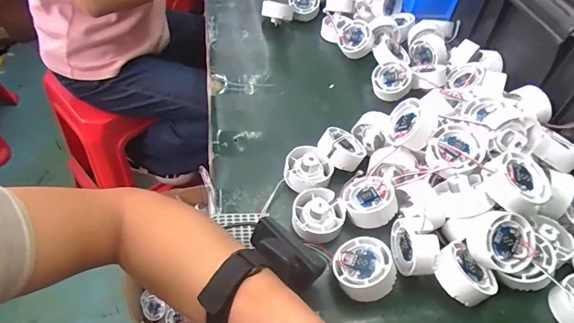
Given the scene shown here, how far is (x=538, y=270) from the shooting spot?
342 mm

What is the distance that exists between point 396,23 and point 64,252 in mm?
559

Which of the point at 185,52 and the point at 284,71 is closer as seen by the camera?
the point at 284,71

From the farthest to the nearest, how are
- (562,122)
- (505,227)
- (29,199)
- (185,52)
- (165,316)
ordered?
(185,52), (165,316), (562,122), (505,227), (29,199)

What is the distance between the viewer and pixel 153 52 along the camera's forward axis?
897 millimetres

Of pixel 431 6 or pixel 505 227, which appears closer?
pixel 505 227

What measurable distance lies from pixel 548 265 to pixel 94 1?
0.82 metres

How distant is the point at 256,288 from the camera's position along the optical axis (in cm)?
27.7

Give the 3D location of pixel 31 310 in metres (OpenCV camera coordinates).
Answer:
(-0.717, 0.418, 1.032)

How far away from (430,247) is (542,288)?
0.12 metres

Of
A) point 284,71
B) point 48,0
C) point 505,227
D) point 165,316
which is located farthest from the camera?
point 165,316

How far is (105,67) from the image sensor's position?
819 mm

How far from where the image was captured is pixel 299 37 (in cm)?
65.2

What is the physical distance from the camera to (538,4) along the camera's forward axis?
17.93 inches

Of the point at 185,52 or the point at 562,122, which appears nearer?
the point at 562,122

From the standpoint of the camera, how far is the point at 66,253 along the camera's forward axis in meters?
0.30

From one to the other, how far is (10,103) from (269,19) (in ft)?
5.03

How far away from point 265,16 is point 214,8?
0.357ft

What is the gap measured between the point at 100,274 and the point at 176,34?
2.323 ft

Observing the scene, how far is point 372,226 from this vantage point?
379 millimetres

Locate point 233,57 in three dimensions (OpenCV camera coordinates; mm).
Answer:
(-86, -169, 595)

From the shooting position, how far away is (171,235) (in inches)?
12.01

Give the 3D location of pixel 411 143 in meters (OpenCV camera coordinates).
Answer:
(0.131, -0.019, 0.386)
